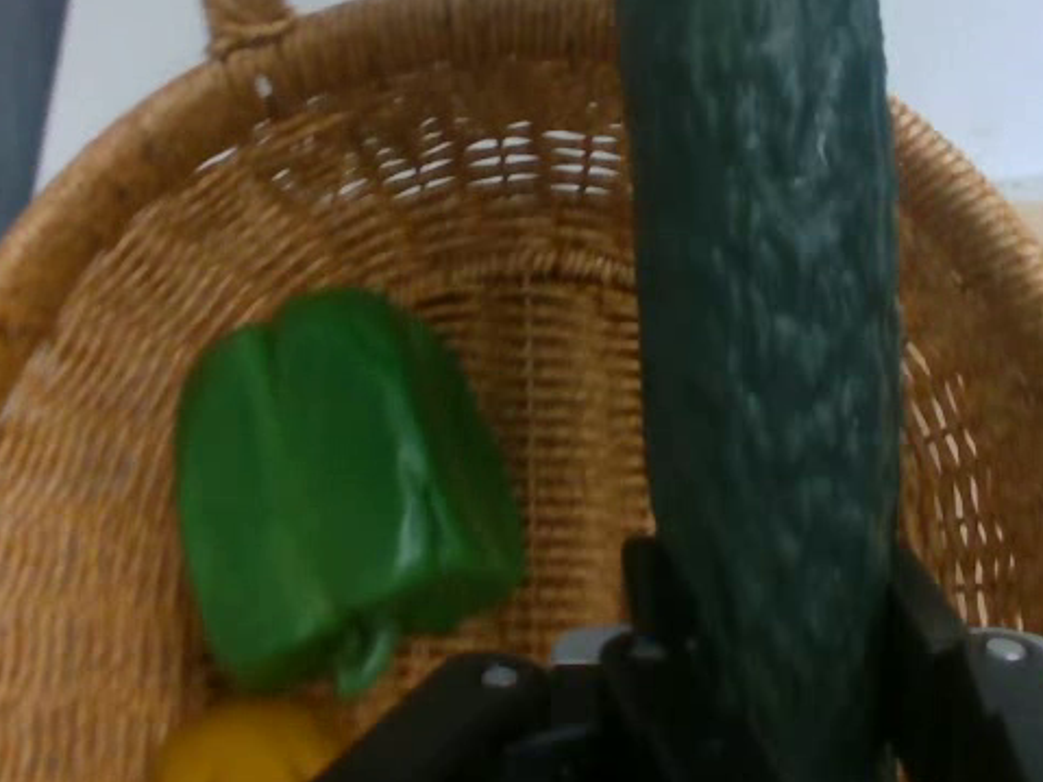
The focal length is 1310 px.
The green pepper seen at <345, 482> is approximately 0.076 metres in width.
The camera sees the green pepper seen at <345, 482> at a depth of 0.281 metres.
